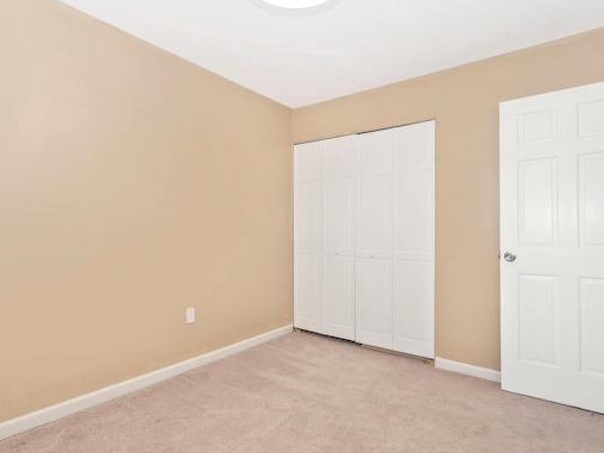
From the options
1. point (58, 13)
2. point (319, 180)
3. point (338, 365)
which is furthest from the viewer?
point (319, 180)

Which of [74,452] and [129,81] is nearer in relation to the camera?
[74,452]

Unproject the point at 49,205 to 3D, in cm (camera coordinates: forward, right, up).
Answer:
(211, -150, 12)

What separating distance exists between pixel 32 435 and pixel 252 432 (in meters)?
1.22

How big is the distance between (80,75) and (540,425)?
352cm

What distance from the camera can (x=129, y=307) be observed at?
97.7 inches

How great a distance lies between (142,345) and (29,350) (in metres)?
0.69

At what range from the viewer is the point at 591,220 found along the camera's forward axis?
2.33 m

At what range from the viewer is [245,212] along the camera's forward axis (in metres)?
3.44

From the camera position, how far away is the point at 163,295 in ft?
8.86

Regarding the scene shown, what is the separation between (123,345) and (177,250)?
31.1 inches

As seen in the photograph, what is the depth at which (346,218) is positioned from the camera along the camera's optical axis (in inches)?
144

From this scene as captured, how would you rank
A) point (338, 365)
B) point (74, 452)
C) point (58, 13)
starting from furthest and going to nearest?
point (338, 365)
point (58, 13)
point (74, 452)

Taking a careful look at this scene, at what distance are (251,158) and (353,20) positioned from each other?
5.09 ft

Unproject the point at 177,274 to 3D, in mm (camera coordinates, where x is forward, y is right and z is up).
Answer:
(2807, -989, -383)

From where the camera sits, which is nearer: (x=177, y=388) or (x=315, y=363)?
(x=177, y=388)

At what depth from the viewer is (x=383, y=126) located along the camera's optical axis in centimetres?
340

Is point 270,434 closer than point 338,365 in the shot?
Yes

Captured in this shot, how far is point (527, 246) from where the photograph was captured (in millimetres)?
2540

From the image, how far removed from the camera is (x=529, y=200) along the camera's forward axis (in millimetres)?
2541

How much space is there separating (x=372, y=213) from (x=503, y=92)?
55.1 inches

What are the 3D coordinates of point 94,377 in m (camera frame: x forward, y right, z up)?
(2.27, -1.36, -0.99)

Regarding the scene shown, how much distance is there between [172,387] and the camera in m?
2.54
